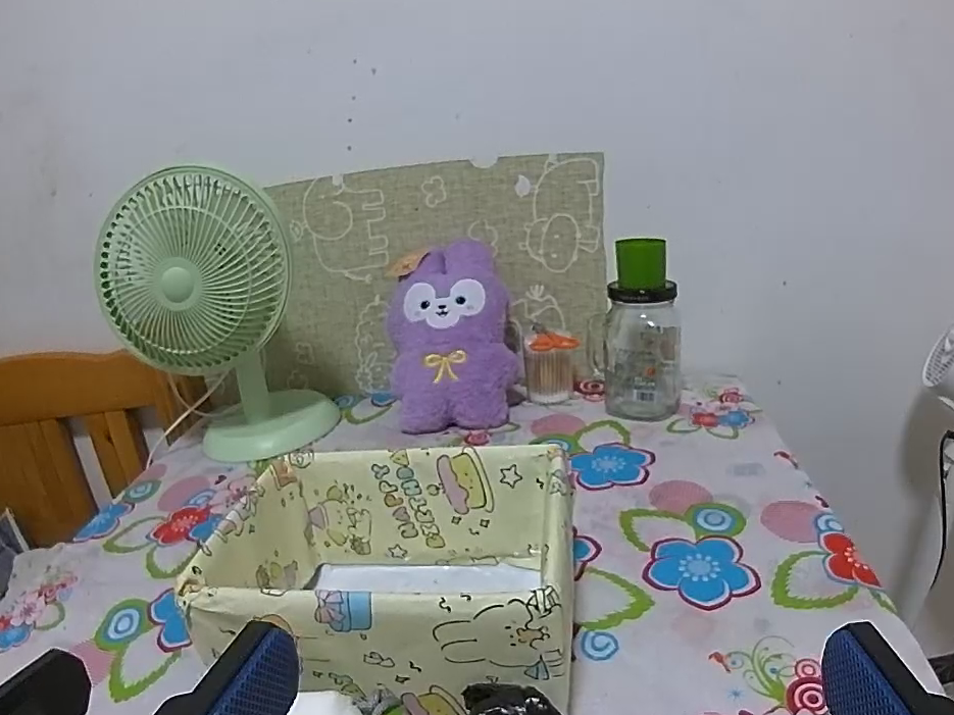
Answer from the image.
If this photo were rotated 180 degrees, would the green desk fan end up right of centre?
yes
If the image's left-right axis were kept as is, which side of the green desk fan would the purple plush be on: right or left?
right
